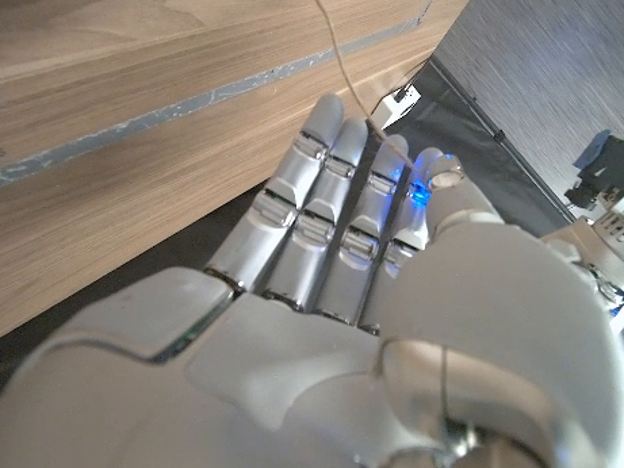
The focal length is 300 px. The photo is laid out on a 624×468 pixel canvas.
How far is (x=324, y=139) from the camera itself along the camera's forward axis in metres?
0.12

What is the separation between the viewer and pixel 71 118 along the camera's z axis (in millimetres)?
262

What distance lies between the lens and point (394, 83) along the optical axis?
29.36 inches

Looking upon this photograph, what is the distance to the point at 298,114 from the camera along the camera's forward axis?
20.34 inches

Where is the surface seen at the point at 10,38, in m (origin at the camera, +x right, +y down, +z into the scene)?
(-0.170, -0.103, 0.200)

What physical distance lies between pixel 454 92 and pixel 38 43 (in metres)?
0.99

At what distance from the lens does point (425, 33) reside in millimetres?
630

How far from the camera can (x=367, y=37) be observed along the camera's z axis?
47.7 centimetres

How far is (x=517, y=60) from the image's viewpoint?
5.360ft

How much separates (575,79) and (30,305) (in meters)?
2.21

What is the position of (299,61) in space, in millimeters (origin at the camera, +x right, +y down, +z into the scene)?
(-13, -207, 404)

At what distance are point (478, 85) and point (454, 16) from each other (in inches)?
56.66

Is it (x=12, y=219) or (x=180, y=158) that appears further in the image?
(x=180, y=158)

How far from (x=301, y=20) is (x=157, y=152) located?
20.8 cm

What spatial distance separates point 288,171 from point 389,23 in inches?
19.53

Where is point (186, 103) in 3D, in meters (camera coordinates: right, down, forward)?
(-0.125, -0.122, 0.330)

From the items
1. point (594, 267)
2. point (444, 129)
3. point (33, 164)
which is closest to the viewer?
point (594, 267)

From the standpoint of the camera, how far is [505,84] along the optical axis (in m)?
1.72

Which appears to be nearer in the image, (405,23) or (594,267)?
(594,267)

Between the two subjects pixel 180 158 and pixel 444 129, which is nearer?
pixel 180 158

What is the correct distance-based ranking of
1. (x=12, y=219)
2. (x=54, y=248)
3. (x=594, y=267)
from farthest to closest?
(x=54, y=248)
(x=12, y=219)
(x=594, y=267)

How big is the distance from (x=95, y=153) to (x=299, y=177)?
10.72 inches

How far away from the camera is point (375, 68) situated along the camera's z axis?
590 mm
